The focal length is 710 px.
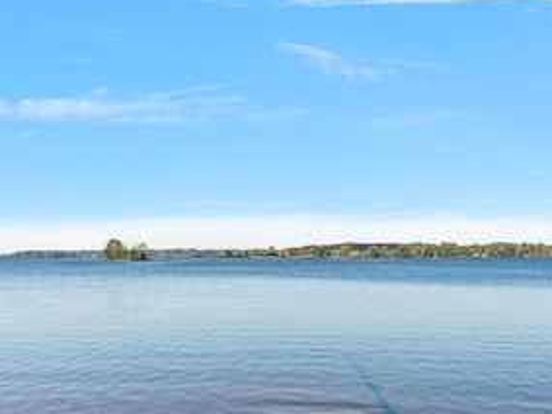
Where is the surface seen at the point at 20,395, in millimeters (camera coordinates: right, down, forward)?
(-6720, 4974, 18026)

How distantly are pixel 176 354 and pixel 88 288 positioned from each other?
51958mm

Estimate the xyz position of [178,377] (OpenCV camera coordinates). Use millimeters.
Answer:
(-2925, 5135, 20710)

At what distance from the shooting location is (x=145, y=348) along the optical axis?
88.3ft

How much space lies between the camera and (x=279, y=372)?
2186 centimetres

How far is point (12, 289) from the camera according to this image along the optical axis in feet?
235

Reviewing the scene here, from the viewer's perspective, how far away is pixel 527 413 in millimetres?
16218

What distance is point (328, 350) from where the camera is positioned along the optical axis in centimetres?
2675

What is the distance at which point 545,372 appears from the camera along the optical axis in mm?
21641

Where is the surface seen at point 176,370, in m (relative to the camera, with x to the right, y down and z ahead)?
(-3.18, 5.22, 22.06)

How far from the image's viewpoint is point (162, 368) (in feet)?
73.5

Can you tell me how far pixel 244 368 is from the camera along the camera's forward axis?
2243cm

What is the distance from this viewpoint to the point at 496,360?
23967 millimetres
